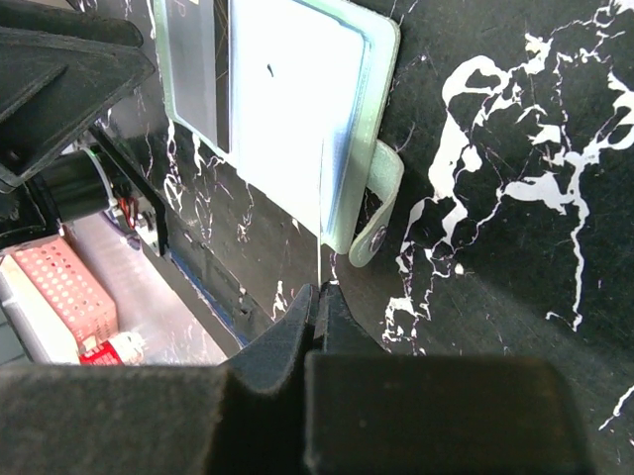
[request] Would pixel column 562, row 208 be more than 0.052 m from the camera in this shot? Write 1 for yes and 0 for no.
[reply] 1
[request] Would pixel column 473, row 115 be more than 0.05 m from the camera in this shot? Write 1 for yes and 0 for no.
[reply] 1
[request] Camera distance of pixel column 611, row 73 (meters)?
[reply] Approx. 0.100 m.
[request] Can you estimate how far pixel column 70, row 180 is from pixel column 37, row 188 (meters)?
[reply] Approx. 0.027 m.
